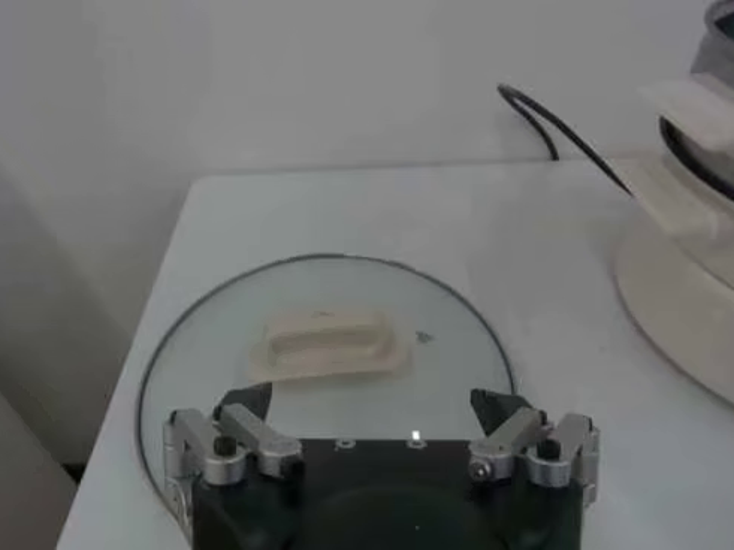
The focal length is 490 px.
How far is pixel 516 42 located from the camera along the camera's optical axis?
534 mm

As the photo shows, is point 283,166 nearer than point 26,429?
Yes

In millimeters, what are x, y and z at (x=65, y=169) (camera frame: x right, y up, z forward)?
(-365, 127, 575)

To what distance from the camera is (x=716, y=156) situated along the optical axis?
12.28 inches

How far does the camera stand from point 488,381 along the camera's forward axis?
14.66 inches

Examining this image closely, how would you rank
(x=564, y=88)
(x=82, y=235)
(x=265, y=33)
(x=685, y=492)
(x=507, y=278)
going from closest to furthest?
(x=685, y=492) < (x=507, y=278) < (x=265, y=33) < (x=564, y=88) < (x=82, y=235)

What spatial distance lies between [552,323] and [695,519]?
0.546 feet

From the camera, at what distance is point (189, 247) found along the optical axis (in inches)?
19.41

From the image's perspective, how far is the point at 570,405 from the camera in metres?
0.365

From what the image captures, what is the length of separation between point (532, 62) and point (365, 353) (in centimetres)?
39.9

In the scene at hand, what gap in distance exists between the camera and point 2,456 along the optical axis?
2.028 feet

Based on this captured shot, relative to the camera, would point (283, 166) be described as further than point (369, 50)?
Yes

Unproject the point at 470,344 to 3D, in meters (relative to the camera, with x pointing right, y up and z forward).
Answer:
(0.082, -0.056, 0.399)

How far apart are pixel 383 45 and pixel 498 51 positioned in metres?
0.126

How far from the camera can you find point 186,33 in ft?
1.630

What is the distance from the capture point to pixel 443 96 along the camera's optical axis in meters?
0.566

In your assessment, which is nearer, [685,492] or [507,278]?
[685,492]

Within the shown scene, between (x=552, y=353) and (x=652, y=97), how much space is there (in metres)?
0.197

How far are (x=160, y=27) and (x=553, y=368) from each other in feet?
1.616

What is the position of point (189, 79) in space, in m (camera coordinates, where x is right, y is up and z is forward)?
(-0.194, 0.212, 0.526)

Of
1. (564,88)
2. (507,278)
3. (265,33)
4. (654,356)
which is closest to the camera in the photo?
(654,356)

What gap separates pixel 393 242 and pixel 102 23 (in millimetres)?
368

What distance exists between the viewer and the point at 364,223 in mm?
523
